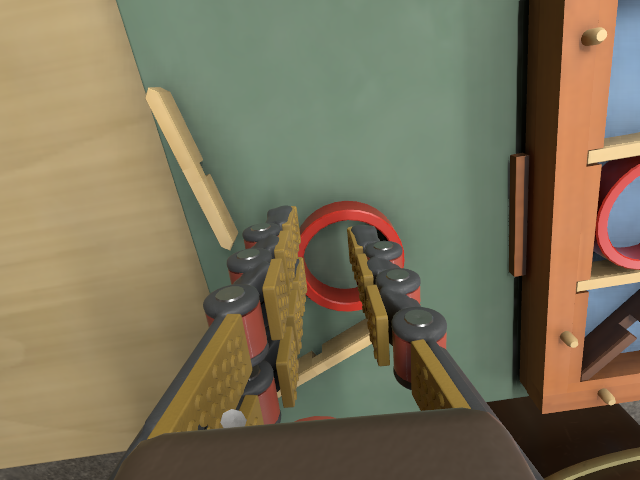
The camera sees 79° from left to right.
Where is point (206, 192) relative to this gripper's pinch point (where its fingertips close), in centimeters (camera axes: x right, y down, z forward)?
(-6.7, -3.7, 5.1)

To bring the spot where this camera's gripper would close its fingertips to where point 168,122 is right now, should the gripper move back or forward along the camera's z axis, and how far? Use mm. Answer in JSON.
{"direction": "forward", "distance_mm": 36}

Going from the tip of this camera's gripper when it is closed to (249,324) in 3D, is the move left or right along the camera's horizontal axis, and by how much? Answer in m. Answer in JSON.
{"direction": "left", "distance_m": 0.021}

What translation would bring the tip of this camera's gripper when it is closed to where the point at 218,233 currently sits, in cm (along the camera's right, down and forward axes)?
(-6.2, -1.4, 6.0)

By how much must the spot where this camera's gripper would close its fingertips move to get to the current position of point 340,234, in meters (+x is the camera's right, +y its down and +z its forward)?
(0.011, -0.014, 0.083)

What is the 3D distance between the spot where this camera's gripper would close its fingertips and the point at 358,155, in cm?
9.1

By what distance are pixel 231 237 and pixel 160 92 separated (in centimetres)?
8.7

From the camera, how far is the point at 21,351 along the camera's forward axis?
295 millimetres

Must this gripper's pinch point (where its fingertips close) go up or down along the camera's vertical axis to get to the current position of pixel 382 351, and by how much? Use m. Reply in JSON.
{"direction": "down", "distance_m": 0.023}

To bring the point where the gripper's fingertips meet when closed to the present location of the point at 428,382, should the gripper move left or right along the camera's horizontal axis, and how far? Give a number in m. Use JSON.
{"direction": "right", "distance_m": 0.023}

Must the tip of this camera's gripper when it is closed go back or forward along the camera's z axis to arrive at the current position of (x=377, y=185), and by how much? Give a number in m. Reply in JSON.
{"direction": "forward", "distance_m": 0.071}

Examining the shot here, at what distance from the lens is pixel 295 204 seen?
243 millimetres

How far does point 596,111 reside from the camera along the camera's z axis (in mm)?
194

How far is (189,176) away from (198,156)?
0.016 m

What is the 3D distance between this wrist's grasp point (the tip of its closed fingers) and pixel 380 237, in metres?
0.092

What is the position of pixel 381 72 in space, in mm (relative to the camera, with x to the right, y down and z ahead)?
(34, -93, 216)

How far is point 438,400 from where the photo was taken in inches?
3.31

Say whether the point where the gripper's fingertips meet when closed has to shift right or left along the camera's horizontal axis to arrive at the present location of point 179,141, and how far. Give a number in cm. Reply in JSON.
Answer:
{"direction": "left", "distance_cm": 7.8}

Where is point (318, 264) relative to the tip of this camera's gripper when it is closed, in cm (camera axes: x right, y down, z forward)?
(-0.4, 0.6, 9.0)
